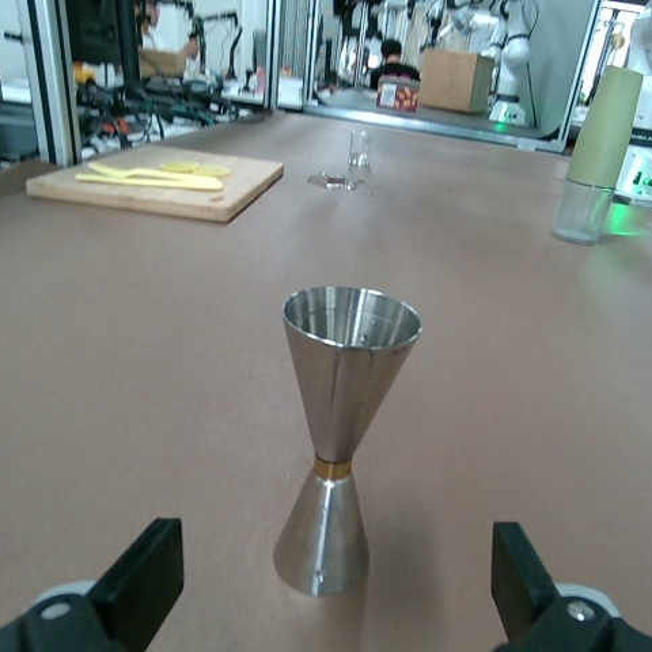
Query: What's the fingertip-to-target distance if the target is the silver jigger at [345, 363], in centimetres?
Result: about 5.3 centimetres
